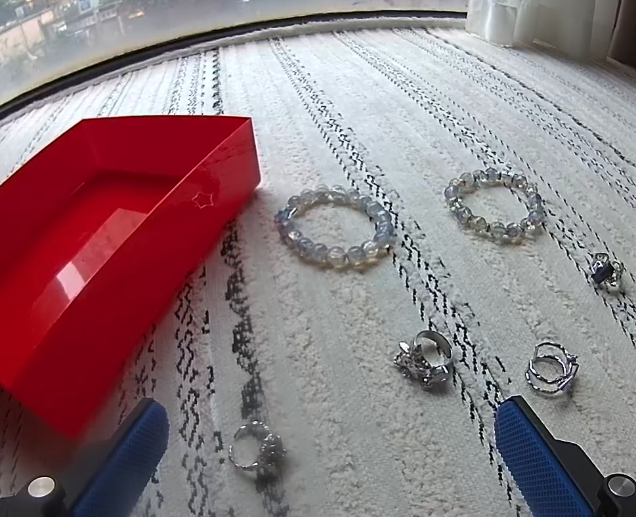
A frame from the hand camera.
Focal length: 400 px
real distance the point at column 130, row 345 to the point at column 319, row 352: 0.092 m.
measured depth of the point at column 368, row 378: 0.166 m.
the point at column 408, row 472 distance to camera: 0.134 m.
nearer to lens (the point at column 360, row 270 / the point at column 502, row 113): The point at column 360, row 270.
